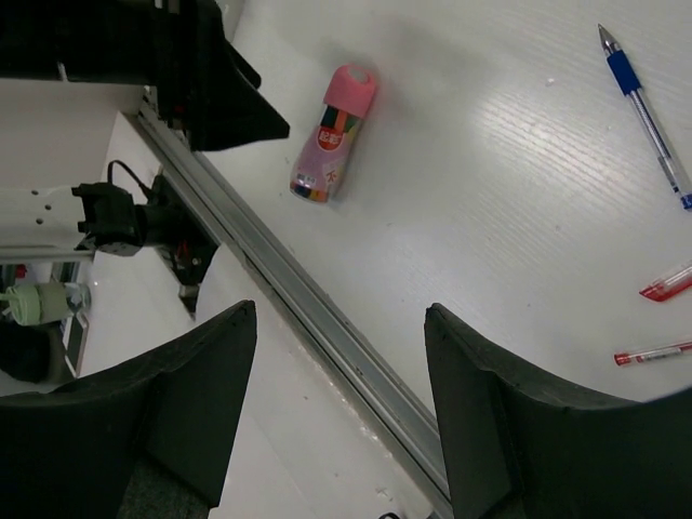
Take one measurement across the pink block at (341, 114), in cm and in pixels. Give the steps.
Real size ≈ 13.3 cm
Opposite edges: (307, 199), (360, 68)
Apparent size = sqrt((360 - 307)^2 + (199 - 68)^2) = 141 px
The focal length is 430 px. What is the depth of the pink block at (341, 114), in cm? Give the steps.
Distance from the camera = focal length * real size / apparent size = 430 * 13.3 / 141 = 40.6 cm
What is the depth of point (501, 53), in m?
0.332
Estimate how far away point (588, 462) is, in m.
0.050
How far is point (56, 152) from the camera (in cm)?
74.4
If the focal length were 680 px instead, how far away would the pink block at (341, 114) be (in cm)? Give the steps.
Distance from the camera = focal length * real size / apparent size = 680 * 13.3 / 141 = 64.1 cm
